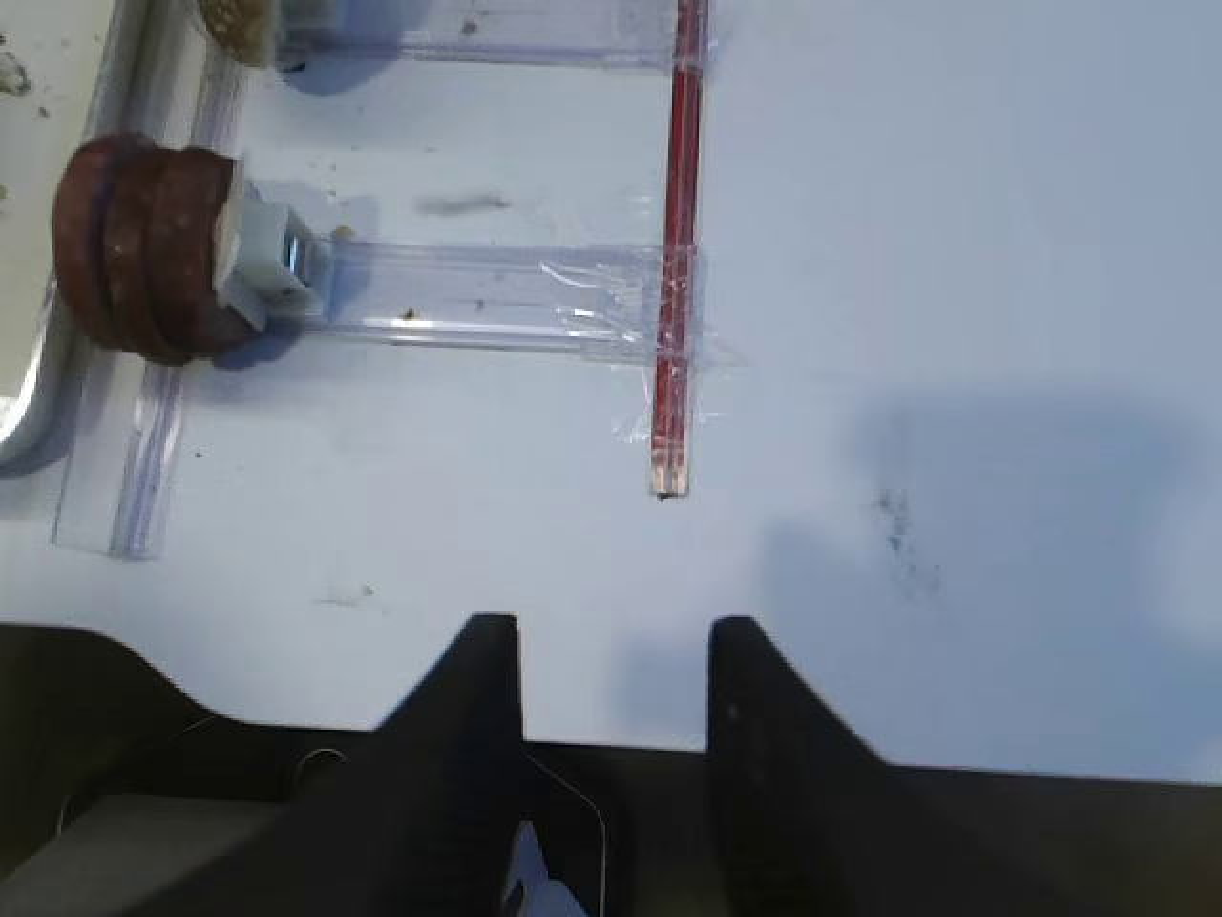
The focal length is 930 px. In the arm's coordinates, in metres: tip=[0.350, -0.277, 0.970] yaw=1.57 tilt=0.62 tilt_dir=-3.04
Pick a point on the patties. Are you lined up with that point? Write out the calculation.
Patties: pixel (136, 245)
Where the gripper would land if lowered vertically: (648, 670)
Gap right in the picture ≈ -0.138 m
Gap up in the picture ≈ 0.113 m
Picture right, in the arm's axes = (cos(yaw), sin(yaw)) = (cos(1.57), sin(1.57)) = (0.001, 1.000)
Picture up, in the arm's axes = (-sin(yaw), cos(yaw)) = (-1.000, 0.001)
Move = gap right * picture right + gap up * picture up = -0.138 * (0.001, 1.000) + 0.113 * (-1.000, 0.001) = (-0.113, -0.138) m
Target = tip + move = (0.350, -0.277) + (-0.113, -0.138) = (0.237, -0.415) m
Distance to move = sqrt((-0.113)^2 + (-0.138)^2) = 0.178 m
Lined up (within 0.02 m)? 0.178 >= 0.02, so no
